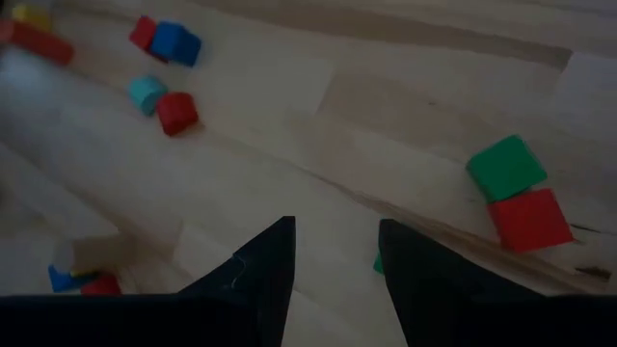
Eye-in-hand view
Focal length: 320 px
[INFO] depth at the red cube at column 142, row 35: 31.4 centimeters
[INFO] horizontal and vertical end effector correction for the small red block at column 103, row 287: left 22.2 centimeters, then down 16.3 centimeters
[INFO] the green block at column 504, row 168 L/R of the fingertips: right
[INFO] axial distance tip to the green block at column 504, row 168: 7.6 centimeters
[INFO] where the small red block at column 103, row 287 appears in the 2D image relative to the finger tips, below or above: below
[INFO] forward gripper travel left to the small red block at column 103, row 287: 16.1 centimeters
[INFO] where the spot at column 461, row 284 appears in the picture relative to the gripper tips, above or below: below
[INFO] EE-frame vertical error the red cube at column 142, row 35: up 7.7 centimeters
